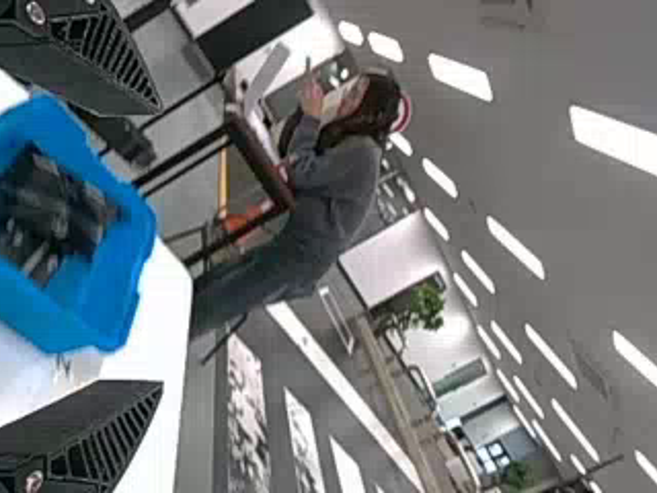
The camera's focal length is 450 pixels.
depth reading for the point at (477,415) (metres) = 7.42
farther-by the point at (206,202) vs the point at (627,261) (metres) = 0.57
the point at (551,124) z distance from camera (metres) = 3.29
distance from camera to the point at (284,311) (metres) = 4.46
